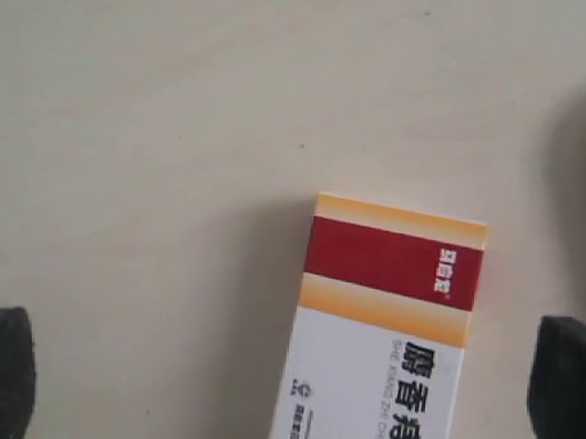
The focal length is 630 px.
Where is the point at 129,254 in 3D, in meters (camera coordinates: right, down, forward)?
(-0.073, 0.016, 0.281)

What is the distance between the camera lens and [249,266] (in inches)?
10.39

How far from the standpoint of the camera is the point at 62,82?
0.29 meters

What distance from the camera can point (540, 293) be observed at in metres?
0.23

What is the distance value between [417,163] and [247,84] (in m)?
0.08

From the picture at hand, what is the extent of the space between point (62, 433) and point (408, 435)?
0.16m

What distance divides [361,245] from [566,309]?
0.253ft

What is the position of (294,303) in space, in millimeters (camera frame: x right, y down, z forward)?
(1, 34, 258)

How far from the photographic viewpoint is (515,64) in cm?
23.6

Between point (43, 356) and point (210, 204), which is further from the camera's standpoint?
point (43, 356)

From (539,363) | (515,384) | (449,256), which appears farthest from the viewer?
(515,384)

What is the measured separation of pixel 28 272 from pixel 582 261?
9.26 inches

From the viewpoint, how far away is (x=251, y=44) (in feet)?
0.88

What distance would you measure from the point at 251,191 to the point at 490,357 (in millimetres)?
113

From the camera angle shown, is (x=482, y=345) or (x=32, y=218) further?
(x=32, y=218)

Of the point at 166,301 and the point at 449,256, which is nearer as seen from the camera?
the point at 449,256

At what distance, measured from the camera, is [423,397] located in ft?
0.70

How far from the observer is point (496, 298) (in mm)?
235

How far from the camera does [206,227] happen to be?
27.0cm

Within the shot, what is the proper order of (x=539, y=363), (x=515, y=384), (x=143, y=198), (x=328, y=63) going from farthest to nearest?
(x=143, y=198) → (x=328, y=63) → (x=515, y=384) → (x=539, y=363)

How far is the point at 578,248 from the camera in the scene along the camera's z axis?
0.748ft

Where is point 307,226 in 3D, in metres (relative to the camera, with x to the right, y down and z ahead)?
(0.006, 0.003, 0.257)
